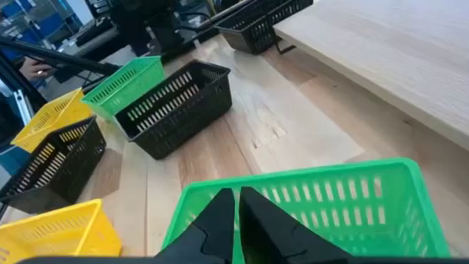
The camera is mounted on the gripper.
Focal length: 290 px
which side of the image does the green basket located at <361, 202> need to move toward to line up with the gripper? Answer: Left.
Which way must the green basket located at <361, 202> move to reach the black basket located at <186, 101>, left or right? Answer: Left.
Taking the green basket located at <361, 202> as the fixed target, in which direction, right or left, must the yellow basket located at <69, 231> travel within the frame? Answer: Right.
gripper goes 10 centimeters forward, fingertips past the black basket located at <186, 101>? Yes or no? Answer: No.
Based on this camera view, which vertical direction (up or down) moves the gripper away from the green basket located at <361, 202>? Answer: Up.
The black basket located at <186, 101> doesn't move. Which direction in the frame, up or down, does the green basket located at <361, 202> have to travel to reach it? Answer: Up.
